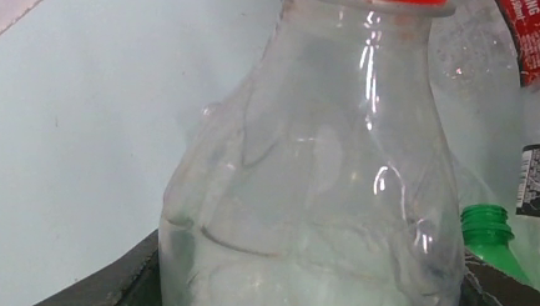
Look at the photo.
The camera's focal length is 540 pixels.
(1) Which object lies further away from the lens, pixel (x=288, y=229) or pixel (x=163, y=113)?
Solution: pixel (x=163, y=113)
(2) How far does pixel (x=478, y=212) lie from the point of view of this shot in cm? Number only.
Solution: 30.2
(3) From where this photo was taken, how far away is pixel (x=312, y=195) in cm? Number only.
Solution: 8.9
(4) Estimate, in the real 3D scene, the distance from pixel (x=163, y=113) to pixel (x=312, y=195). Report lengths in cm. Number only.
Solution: 41.3
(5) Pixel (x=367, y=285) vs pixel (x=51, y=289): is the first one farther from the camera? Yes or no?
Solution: No.
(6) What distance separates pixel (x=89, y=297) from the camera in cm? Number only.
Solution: 9.4
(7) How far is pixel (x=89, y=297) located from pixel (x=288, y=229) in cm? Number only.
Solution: 3.6
